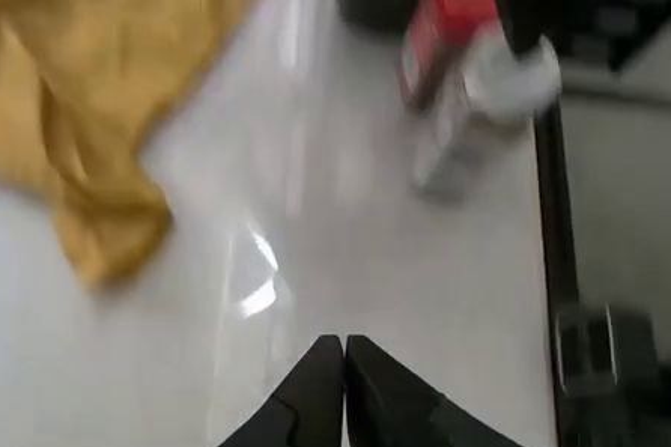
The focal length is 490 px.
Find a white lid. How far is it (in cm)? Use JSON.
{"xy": [513, 85], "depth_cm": 23.9}
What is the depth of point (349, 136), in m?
0.34
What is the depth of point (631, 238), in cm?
125.6
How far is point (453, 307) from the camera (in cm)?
31.1
